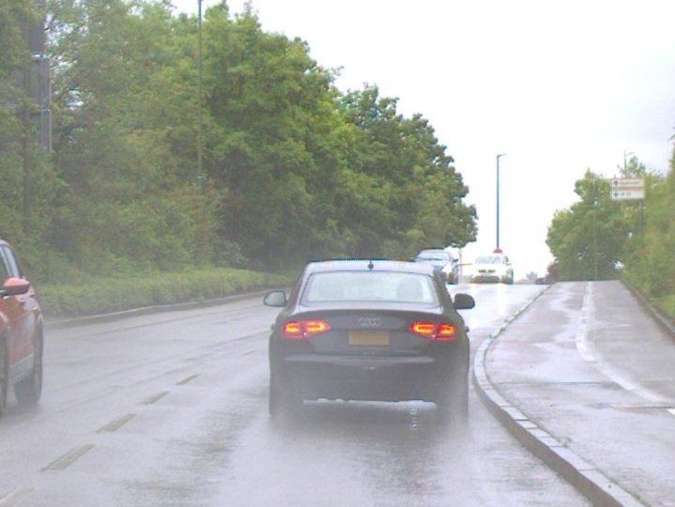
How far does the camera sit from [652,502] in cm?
1821

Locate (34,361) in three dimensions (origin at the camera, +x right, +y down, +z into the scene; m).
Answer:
(-2.63, 0.93, 27.99)

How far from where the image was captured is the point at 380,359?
26.9 meters

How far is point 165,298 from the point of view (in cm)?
6734

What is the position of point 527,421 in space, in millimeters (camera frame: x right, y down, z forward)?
(1630, 1427, 27591)

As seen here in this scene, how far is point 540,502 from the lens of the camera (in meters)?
19.7

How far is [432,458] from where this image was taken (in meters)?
27.2

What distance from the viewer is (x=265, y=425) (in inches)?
1069

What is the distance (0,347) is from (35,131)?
84.4ft

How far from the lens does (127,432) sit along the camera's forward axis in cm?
2630

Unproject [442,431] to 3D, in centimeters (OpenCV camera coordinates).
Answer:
(86, 144, 2622)

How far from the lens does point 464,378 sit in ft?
89.0

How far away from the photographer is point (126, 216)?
69062 millimetres
